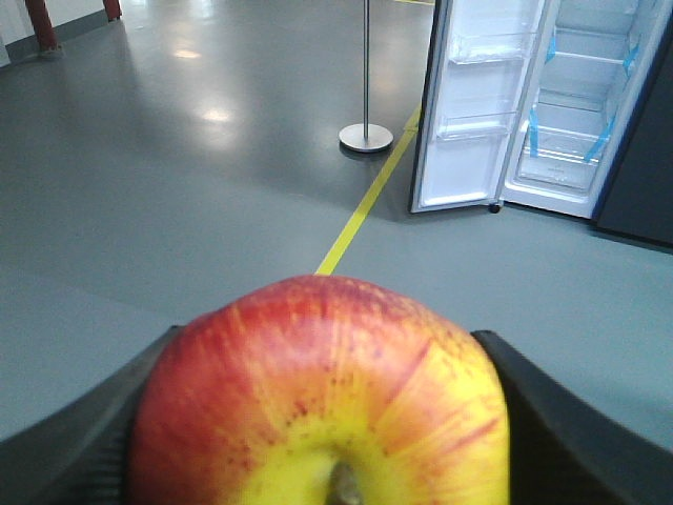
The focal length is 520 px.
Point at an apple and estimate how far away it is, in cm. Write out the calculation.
Position in the image: (323, 389)
Edge pixels: (145, 390), (501, 390)
Apparent span = 501 - 145 = 356 px
Actual span ≈ 6.3 cm
Depth = focal length × actual span / apparent span = 520 × 6.3 / 356 = 9.2 cm
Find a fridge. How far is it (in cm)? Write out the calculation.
Position in the image: (536, 81)
Edge pixels: (423, 102), (635, 109)
Apparent span = √((635 - 423)² + (109 - 102)²) = 212 px
Actual span ≈ 74.3 cm
Depth = focal length × actual span / apparent span = 520 × 74.3 / 212 = 182.2 cm
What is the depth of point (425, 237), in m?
2.029
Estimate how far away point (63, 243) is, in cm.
196.7
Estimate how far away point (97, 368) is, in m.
1.513
